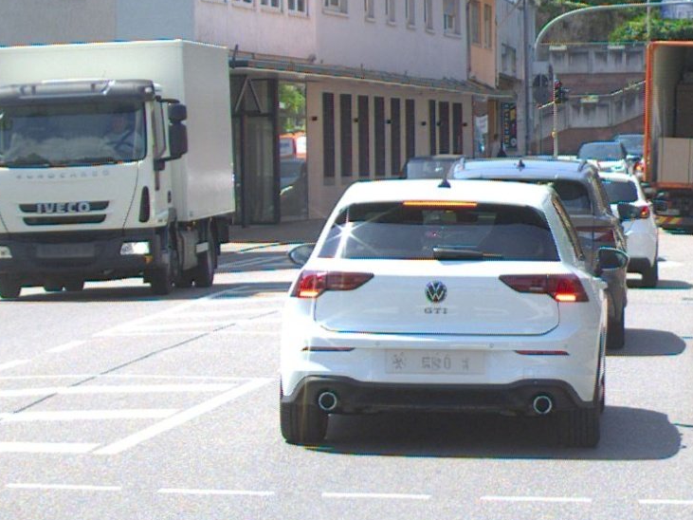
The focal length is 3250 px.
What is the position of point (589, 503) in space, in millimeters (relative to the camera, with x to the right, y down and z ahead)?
(1098, 1095, 14684)

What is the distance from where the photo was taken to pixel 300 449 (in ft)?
57.1

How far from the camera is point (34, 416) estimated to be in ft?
62.7

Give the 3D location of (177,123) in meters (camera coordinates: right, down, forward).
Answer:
(-2.00, -1.60, 38.65)

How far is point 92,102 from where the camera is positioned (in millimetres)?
38953

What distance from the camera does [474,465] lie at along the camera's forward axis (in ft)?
54.2

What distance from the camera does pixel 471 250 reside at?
17043 millimetres

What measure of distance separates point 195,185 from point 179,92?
1320 millimetres

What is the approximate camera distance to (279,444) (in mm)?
17410

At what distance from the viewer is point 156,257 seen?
126 ft

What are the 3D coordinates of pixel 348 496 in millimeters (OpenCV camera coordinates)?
(8, 1073, 14839)

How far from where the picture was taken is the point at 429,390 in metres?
17.0

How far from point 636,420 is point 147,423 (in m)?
3.07

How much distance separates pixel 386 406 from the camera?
1706 centimetres
